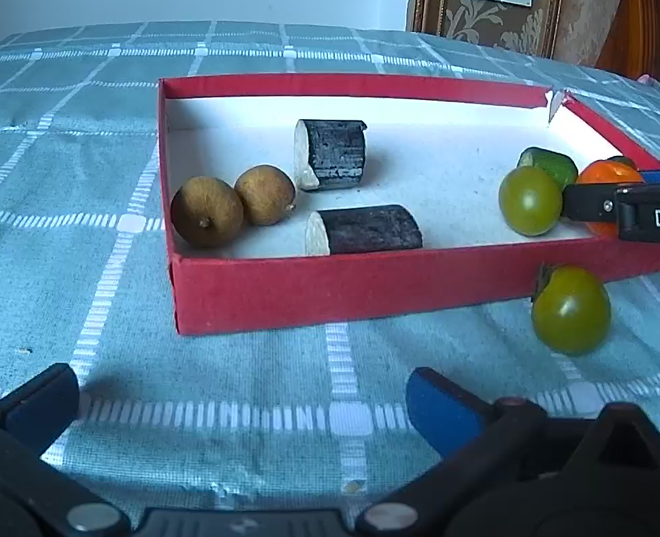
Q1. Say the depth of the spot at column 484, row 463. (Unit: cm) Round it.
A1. Looks like 8cm.

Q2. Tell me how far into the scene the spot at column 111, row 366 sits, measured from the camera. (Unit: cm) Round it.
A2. Roughly 15cm from the viewpoint.

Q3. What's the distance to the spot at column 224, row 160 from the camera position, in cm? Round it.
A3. Its depth is about 26cm.

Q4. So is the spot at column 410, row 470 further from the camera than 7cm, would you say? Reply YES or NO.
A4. YES.

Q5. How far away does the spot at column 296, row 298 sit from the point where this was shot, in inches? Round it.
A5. About 6in from the camera.

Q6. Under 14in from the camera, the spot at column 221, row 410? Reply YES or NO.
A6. YES.

